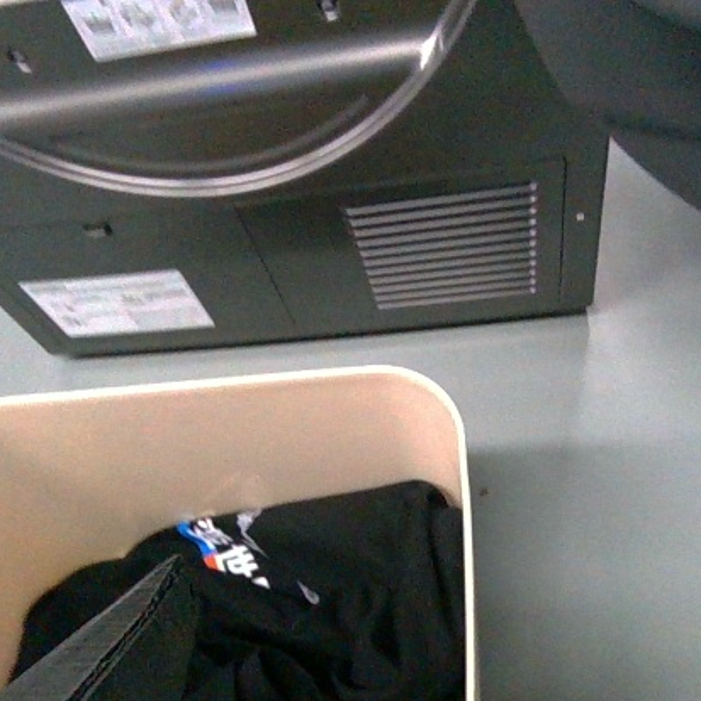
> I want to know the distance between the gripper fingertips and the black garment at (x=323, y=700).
about 40.2 centimetres
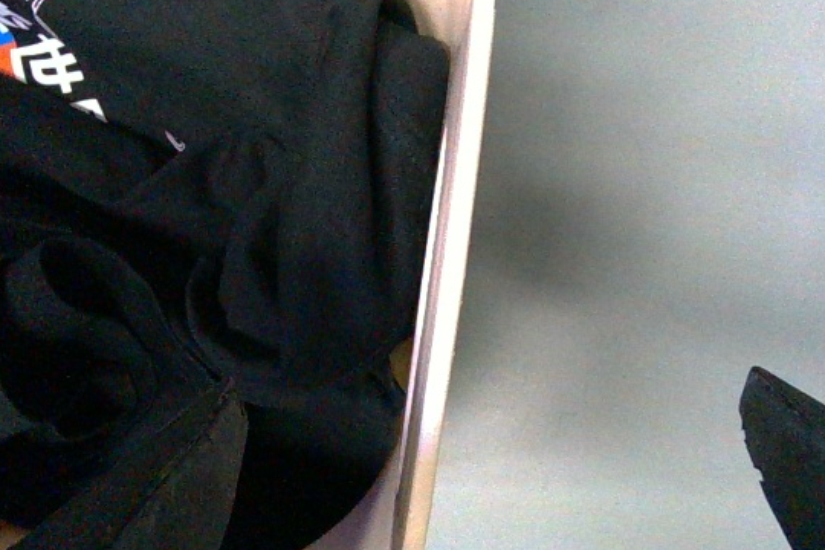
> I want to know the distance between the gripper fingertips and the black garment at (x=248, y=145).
about 20.3 centimetres
